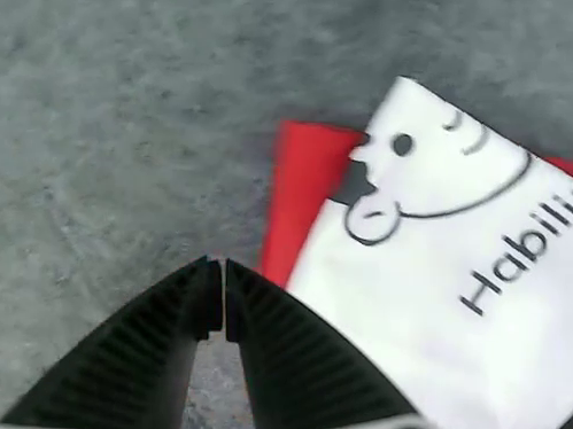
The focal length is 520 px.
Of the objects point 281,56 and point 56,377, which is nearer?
point 56,377

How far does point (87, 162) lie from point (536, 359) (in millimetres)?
236

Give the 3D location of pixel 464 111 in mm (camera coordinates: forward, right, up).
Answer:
(255, 85, 49)

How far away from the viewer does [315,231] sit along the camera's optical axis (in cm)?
23.9

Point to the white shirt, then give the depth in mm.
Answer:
[469,259], 248 mm

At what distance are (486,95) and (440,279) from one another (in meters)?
0.090

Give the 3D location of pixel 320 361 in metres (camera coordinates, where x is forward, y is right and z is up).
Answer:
(0.099, 0.006, -0.028)

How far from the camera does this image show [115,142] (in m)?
0.238

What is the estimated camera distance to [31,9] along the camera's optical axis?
0.218 metres

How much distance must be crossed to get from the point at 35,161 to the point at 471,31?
210mm

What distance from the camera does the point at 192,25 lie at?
22.9cm

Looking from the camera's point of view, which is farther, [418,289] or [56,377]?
[418,289]

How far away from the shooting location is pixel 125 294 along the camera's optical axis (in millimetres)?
260

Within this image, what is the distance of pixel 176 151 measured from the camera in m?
0.243

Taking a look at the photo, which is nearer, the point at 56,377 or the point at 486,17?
the point at 56,377

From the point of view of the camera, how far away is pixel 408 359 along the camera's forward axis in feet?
0.841

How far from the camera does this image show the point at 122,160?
0.241 meters

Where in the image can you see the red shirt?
(302, 190)

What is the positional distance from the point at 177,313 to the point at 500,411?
215 millimetres
